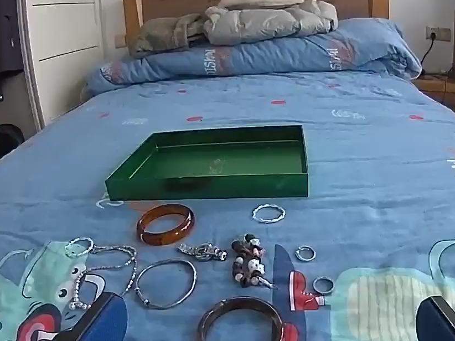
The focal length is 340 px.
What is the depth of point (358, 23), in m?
1.481
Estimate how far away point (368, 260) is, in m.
0.342
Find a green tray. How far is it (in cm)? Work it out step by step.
Position in the image: (259, 161)
Edge pixels: (119, 166), (306, 160)
Apparent size = sqrt((306 - 119)**2 + (166 - 160)**2) = 187 px
Physical size ~ 31.4 cm
Distance from the camera = focal length * physical size / apparent size = 340 * 31.4 / 187 = 57.1 cm
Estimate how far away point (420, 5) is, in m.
1.674
